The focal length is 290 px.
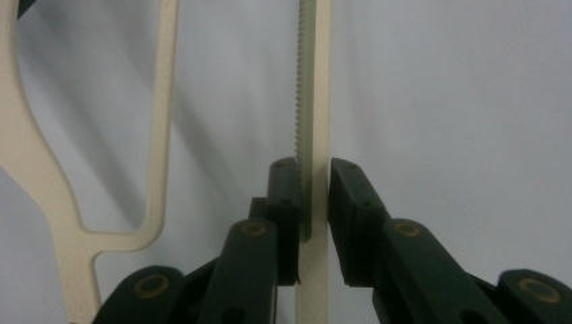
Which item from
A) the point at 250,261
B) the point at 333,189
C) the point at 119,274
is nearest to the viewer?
the point at 250,261

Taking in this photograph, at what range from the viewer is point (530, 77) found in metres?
0.14

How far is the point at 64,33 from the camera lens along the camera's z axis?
150 mm

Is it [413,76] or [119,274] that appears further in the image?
[119,274]

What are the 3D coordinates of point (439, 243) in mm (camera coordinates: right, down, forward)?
(33, 18, 63)

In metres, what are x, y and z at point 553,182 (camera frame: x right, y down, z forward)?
(0.127, 0.010, 0.138)

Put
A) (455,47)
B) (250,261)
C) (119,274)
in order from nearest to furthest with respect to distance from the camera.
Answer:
(250,261)
(455,47)
(119,274)

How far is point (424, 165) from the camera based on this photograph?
0.14 metres

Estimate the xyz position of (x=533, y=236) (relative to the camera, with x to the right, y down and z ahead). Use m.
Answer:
(0.120, 0.036, 0.141)

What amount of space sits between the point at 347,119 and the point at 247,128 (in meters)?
0.05

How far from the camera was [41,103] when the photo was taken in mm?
155

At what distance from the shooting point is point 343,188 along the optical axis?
0.08 m

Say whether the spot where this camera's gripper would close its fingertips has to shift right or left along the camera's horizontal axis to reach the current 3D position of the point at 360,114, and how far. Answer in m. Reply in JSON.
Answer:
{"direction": "right", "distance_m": 0.028}

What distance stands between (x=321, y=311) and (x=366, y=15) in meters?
0.13

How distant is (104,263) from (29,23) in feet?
0.43

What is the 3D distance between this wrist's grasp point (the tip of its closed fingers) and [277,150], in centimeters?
4.0

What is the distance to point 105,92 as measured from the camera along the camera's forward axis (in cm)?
15.2

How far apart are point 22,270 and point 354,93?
208 millimetres

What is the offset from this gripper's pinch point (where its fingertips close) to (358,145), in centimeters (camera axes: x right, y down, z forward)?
(2.7, -1.5, 3.2)

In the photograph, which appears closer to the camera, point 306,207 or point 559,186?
point 306,207

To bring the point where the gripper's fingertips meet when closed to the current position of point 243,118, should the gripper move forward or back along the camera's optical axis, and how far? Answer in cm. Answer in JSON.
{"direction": "forward", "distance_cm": 3.5}

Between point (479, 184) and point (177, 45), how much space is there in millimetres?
164

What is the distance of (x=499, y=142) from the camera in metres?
0.14

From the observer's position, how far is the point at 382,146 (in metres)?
0.14

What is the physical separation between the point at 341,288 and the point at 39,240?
16.9cm

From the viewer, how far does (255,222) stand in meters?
0.07

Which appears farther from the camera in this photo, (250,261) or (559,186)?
(559,186)
